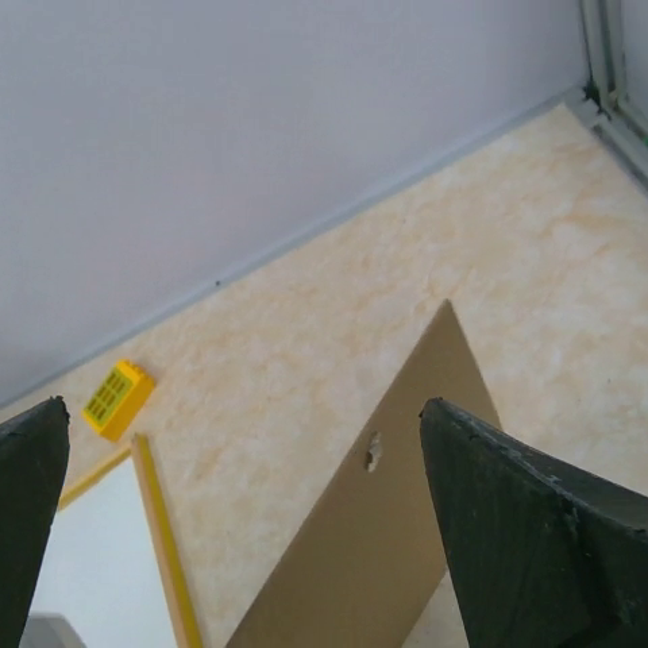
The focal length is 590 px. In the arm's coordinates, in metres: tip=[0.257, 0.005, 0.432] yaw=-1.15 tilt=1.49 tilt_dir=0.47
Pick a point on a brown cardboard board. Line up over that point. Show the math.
Brown cardboard board: pixel (348, 587)
Where the gripper would land: (538, 621)
Offset right in the image ≈ -0.066 m
Offset up in the image ≈ -0.002 m
Image right, in the arm's axes = (cos(yaw), sin(yaw)) = (cos(-1.15), sin(-1.15)) = (0.408, -0.913)
Image up, in the arm's axes = (-sin(yaw), cos(yaw)) = (0.913, 0.408)
Move = offset right × image right + offset up × image up = -0.066 × (0.408, -0.913) + (-0.002) × (0.913, 0.408) = (-0.029, 0.059) m
Target = tip + move = (0.257, 0.005) + (-0.029, 0.059) = (0.228, 0.064) m
Length of the move = √((-0.029)² + 0.059²) = 0.066 m
Already lined up (within 0.02 m)? 0.066 ≥ 0.02, so no
